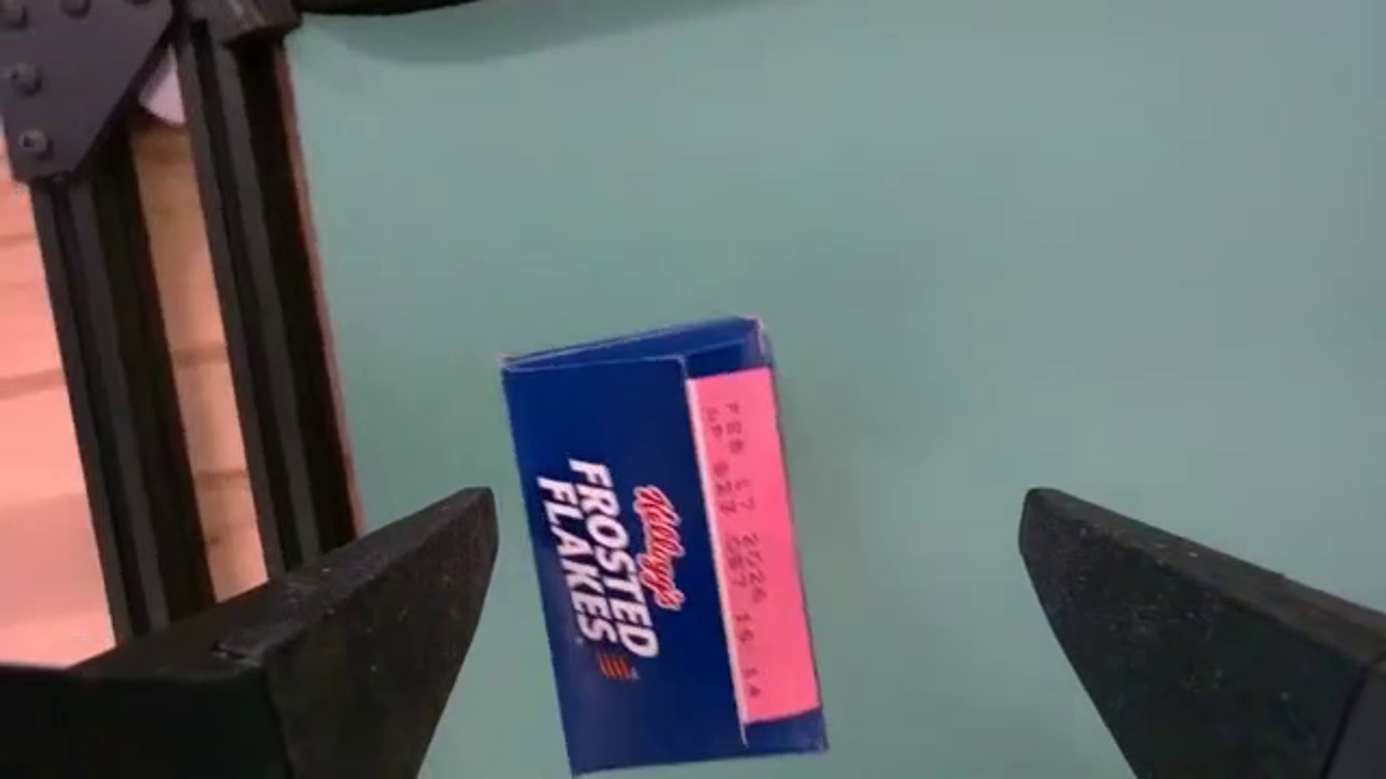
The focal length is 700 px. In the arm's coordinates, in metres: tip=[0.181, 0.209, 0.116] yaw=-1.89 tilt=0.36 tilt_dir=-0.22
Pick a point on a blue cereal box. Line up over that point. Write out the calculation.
Blue cereal box: at (642, 410)
Spot straight below the gripper: (764, 518)
Offset right in the image ≈ -0.019 m
Offset up in the image ≈ 0.017 m
Image right, in the arm's axes = (cos(yaw), sin(yaw)) = (cos(-1.89), sin(-1.89)) = (-0.314, -0.949)
Image up, in the arm's axes = (-sin(yaw), cos(yaw)) = (0.949, -0.314)
Move = offset right · image right + offset up · image up = -0.019 · (-0.314, -0.949) + 0.017 · (0.949, -0.314) = (0.022, 0.013) m
New position = tip + move = (0.181, 0.209) + (0.022, 0.013) = (0.203, 0.222) m
Length of the move = √(0.022² + 0.013²) = 0.026 m
Lined up already (within 0.02 m)? 0.026 ≥ 0.02, so no
